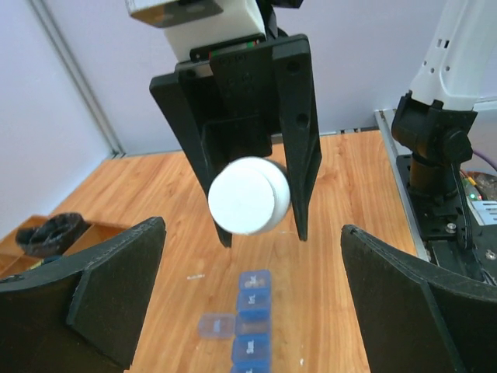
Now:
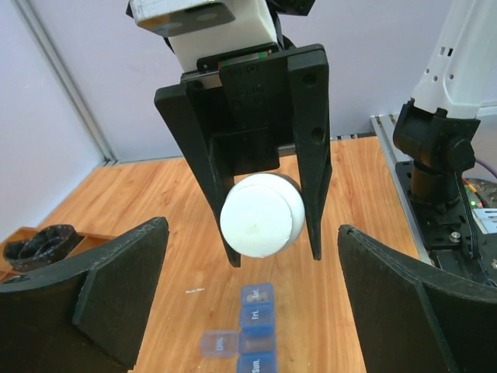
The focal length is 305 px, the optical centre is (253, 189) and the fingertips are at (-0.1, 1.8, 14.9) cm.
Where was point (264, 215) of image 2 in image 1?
[249, 193]
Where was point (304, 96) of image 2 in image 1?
[288, 84]
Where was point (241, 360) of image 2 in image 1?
[237, 342]
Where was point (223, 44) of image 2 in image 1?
[213, 35]
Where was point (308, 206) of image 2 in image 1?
[294, 188]
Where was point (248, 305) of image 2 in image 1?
[246, 290]
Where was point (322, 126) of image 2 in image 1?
[307, 112]
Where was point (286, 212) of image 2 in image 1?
[269, 191]
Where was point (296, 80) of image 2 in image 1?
[280, 68]
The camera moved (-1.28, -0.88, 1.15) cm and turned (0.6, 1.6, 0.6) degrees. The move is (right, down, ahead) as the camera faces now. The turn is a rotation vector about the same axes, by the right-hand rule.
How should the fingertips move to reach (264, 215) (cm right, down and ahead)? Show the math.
Match in image 1: (249, 193)
Lens distortion: small
Corrected for the turn = (249, 193) rotated by (-0.6, -1.6, -0.6) degrees = (241, 196)
Parallax in x = 241 - 264 = -23 px
Pixels from centre = 241 - 253 = -12 px
Depth = (focal length * move right - pixels from centre * move ahead) / parallax = (305 * (-1.28) - (-12) * 1.15) / (-23) = (-390.4 - (-13.8)) / (-23) = -376.6 / (-23) = 16.4 cm
Right of the camera = (x - centre x) * depth / focal length = (264 - 253) * 16.4 / 305 = 0.6 cm
Down from the camera = (y - centre y) * depth / focal length = (215 - 189) * 16.4 / 305 = 1.4 cm
From the fingertips = (right, down, depth) - fingertips = (0.6, 1.4, 16.4) - (-0.1, 1.8, 14.9) = (0.7, -0.4, 1.5) cm
Between the fingers? maybe
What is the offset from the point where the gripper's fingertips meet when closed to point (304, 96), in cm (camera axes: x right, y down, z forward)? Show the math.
Match in image 1: (288, 84)
Lens distortion: small
Corrected for the turn = (288, 84) rotated by (-0.6, -1.6, -0.6) degrees = (278, 88)
Parallax in x = 278 - 304 = -26 px
Pixels from centre = 278 - 253 = 25 px
Depth = (focal length * move right - pixels from centre * move ahead) / parallax = (305 * (-1.28) - 25 * 1.15) / (-26) = (-390.4 - 28.75) / (-26) = -419.15 / (-26) = 16.1 cm
Right of the camera = (x - centre x) * depth / focal length = (304 - 253) * 16.1 / 305 = 2.7 cm
Down from the camera = (y - centre y) * depth / focal length = (96 - 189) * 16.1 / 305 = -4.9 cm
From the fingertips = (right, down, depth) - fingertips = (2.7, -4.9, 16.1) - (-0.1, 1.8, 14.9) = (2.8, -6.7, 1.2) cm
Between the fingers? no
